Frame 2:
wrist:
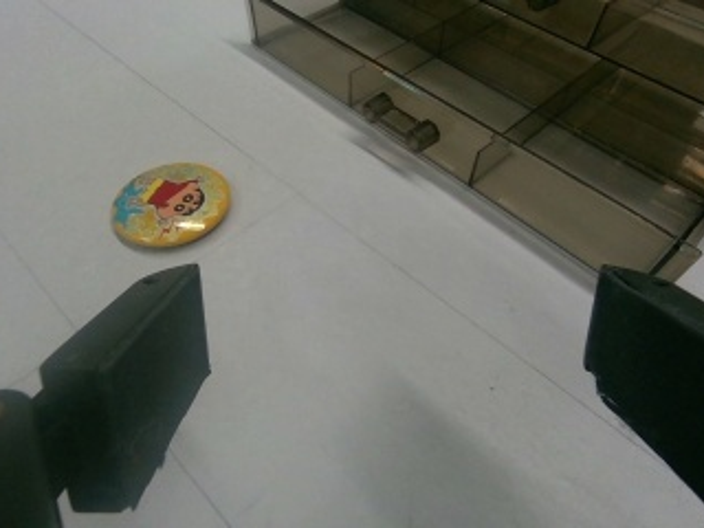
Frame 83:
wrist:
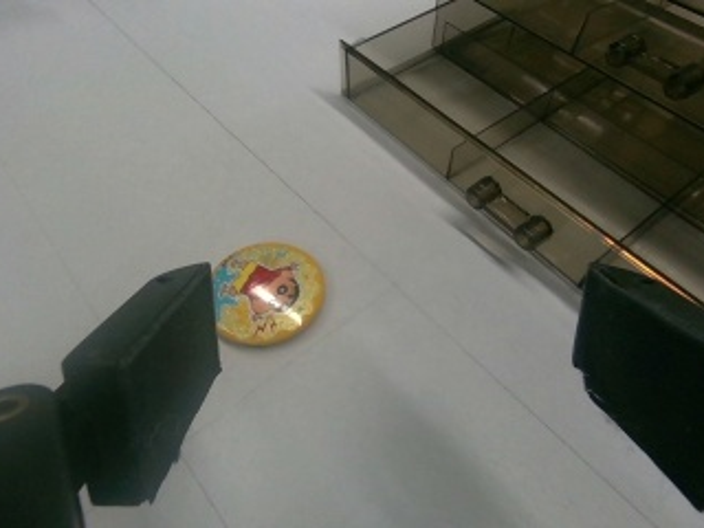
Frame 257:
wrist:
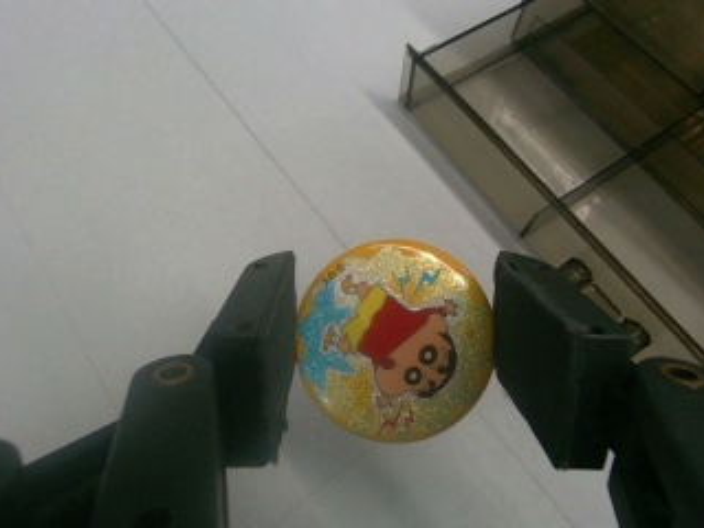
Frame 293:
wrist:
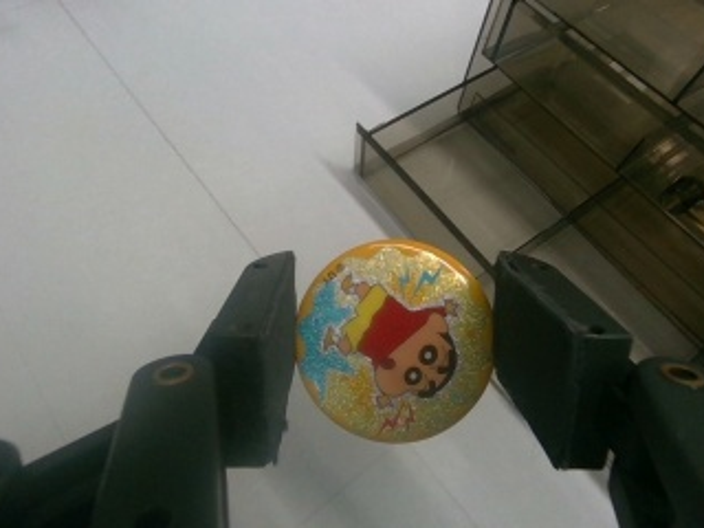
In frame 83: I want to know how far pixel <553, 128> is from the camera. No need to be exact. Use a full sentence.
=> The camera is separated from pixel <553, 128> by 230 millimeters.
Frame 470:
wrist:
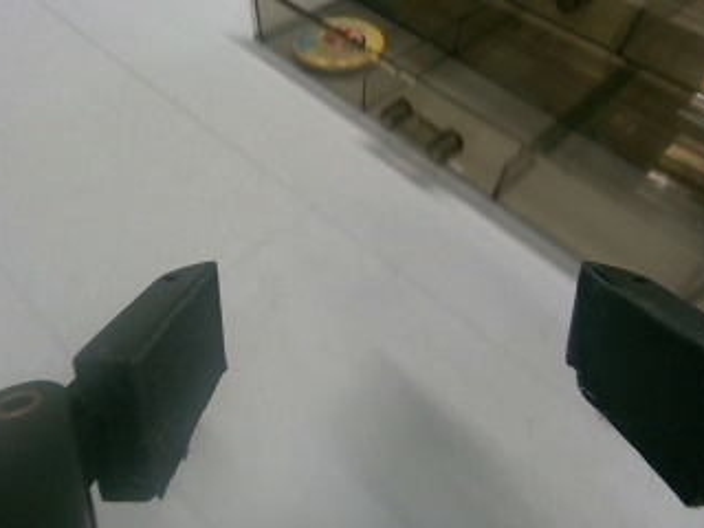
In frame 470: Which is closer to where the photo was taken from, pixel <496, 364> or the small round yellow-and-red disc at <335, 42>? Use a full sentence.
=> Of pixel <496, 364> and the small round yellow-and-red disc at <335, 42>, the camera is closer to pixel <496, 364>.
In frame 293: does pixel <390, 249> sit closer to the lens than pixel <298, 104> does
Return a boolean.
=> True
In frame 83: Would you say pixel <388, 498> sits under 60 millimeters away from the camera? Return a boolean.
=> False
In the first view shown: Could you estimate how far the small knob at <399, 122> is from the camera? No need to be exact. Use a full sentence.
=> The camera's distance to the small knob at <399, 122> comes out to 196 millimeters.
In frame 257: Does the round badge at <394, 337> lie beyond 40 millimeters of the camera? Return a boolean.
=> True
